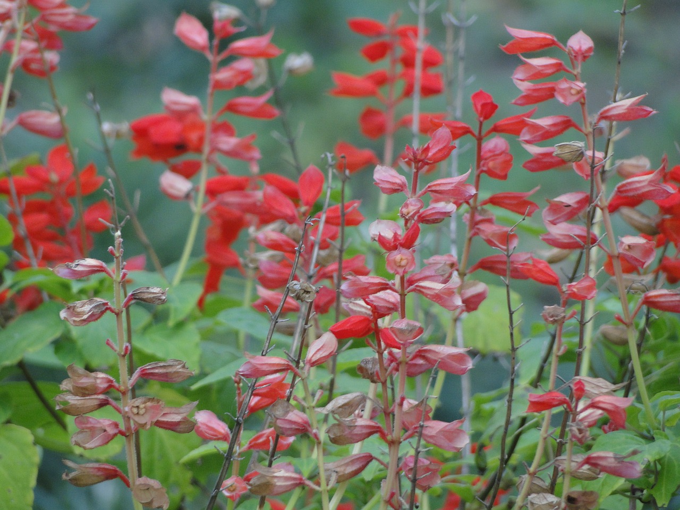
Say the depth of the green leaf located at column 492, row 322. Answer in centimeters. Roughly is fine.

49 centimetres.

Estimate depth: the dried seed pod located at column 638, row 220. Answer in centimeters. Roughly is fine.

Maybe 39 centimetres.

Roughly how far is the flower bud located at column 92, row 473 from the green leaf located at column 492, row 322 in the actual scene (centimeters)? Roughly is fine.

I get 23 centimetres.

If you measured straight from the red tubular flower located at column 612, row 464 to the spot at pixel column 194, row 35 with a ruler, what would you get (centimeters)? Roughly is fine.

Roughly 28 centimetres in a straight line.

quick check: the spot at pixel column 194, row 35 or the flower bud located at column 92, row 473 closer to cam?

The flower bud located at column 92, row 473 is closer to the camera.

Need the farther of the spot at pixel column 141, row 325 and the red tubular flower located at column 612, row 464 from the camera.

The spot at pixel column 141, row 325 is the more distant one.

How far apart are the spot at pixel column 179, row 344 and the dried seed pod located at column 638, row 220 in real space, point to point (centimeters)? Roughly is fine.

That's roughly 18 centimetres.

Relative to the camera, is the spot at pixel column 453, row 357 farther off than the spot at pixel column 179, row 344?

Nope

